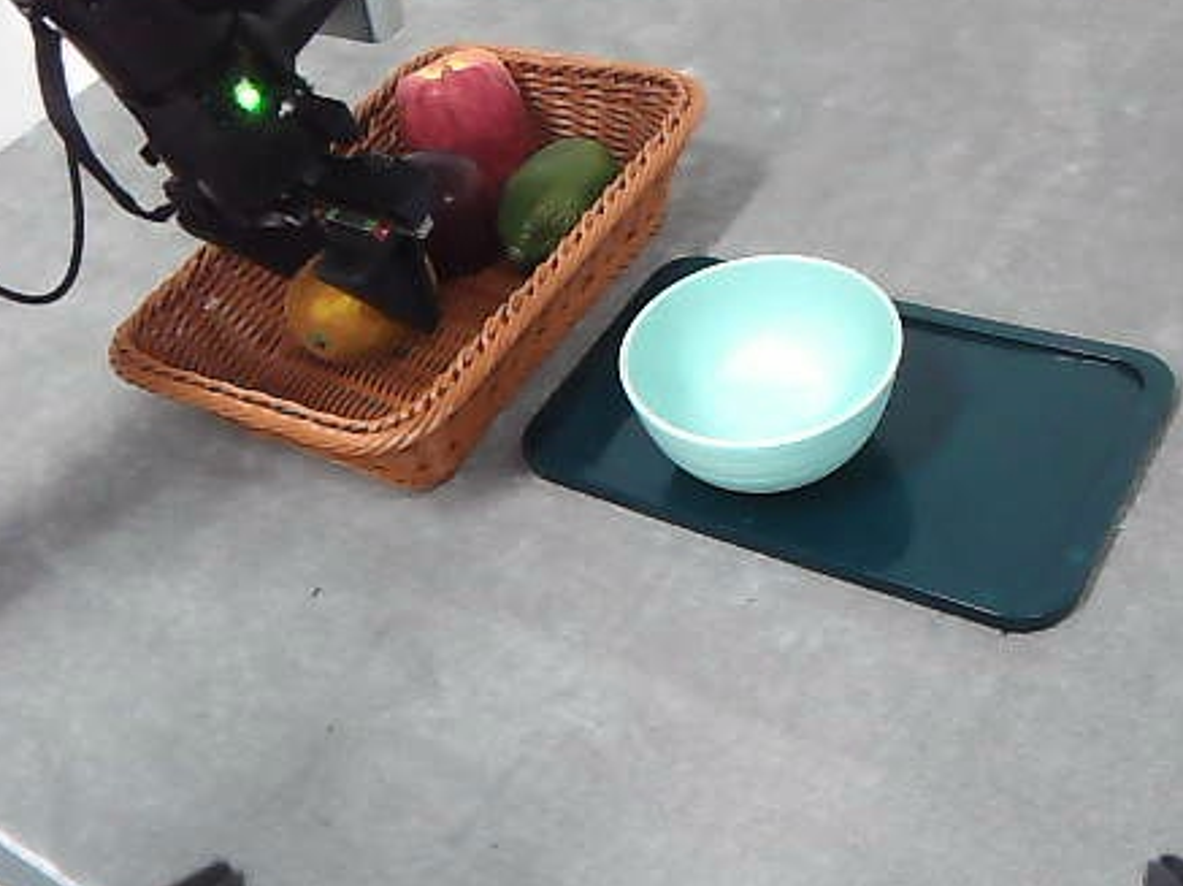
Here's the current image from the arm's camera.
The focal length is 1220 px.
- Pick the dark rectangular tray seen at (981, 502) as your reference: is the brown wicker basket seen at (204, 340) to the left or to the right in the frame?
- left
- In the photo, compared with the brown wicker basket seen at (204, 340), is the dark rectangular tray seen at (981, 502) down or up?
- down
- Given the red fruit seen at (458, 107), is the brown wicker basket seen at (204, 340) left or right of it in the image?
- left
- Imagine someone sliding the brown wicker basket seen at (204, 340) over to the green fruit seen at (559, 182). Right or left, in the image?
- right
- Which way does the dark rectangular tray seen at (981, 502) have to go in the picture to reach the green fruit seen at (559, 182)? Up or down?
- up
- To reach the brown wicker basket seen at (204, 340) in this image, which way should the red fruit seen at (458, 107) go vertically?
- down
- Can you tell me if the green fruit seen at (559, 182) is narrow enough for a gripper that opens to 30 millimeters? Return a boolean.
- false
